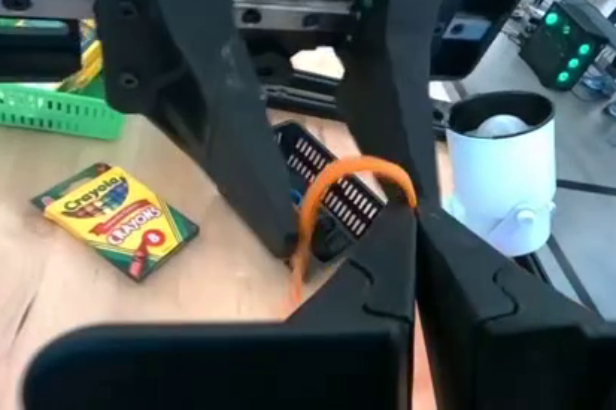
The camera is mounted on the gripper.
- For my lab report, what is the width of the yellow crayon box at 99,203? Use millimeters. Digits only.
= 69
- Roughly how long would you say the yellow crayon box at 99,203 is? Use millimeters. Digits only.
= 112
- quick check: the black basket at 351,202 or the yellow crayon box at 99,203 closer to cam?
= yellow crayon box
